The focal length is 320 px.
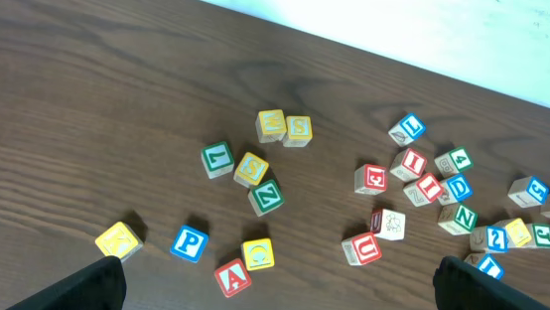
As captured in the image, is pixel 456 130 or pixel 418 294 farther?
pixel 456 130

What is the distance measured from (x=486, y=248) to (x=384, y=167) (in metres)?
0.164

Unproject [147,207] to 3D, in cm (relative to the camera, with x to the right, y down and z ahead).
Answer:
(-14.3, 5.9, 36.2)

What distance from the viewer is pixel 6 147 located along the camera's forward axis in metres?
0.353

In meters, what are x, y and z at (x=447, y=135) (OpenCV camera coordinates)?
(0.256, -0.029, 0.476)

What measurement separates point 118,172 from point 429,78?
1.520 feet

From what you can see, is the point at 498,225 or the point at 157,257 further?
the point at 498,225

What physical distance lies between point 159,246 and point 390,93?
0.377 metres

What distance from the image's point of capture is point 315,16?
0.457 meters

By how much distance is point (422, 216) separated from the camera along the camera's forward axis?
16.76 inches

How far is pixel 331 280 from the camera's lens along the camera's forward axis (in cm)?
37.6

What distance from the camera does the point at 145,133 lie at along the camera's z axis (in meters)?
0.389

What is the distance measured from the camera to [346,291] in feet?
1.230

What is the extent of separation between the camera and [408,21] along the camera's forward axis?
17.09 inches

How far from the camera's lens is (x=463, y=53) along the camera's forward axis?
0.467 meters

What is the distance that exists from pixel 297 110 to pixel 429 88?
22.1cm

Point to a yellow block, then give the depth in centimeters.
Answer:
[257,252], 34.0 centimeters

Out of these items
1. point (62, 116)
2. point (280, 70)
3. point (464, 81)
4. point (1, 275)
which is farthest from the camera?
point (464, 81)
